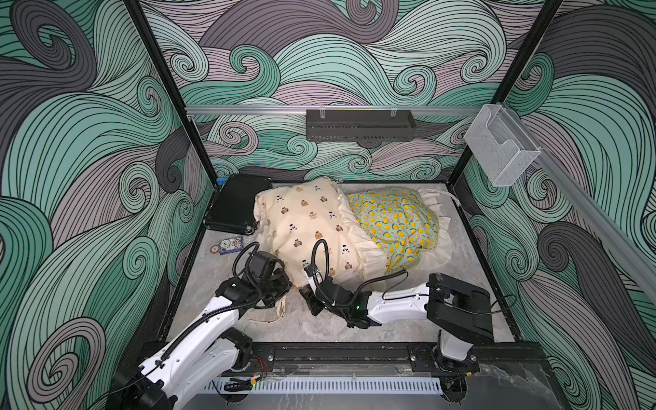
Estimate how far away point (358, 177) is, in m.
1.25
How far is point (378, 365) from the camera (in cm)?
73.8
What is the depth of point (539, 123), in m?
0.78
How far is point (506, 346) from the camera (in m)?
0.78
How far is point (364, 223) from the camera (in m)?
0.98
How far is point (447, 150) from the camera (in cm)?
115.2
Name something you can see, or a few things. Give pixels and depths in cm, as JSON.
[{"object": "black base mounting rail", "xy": [292, 357], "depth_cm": 76.2}, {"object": "white slotted cable duct", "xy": [387, 386], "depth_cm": 70.9}, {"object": "blue playing card box", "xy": [231, 244], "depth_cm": 98.9}]
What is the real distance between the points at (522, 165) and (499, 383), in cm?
64.6
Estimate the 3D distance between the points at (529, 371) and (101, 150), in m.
1.32
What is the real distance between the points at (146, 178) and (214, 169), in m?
0.42
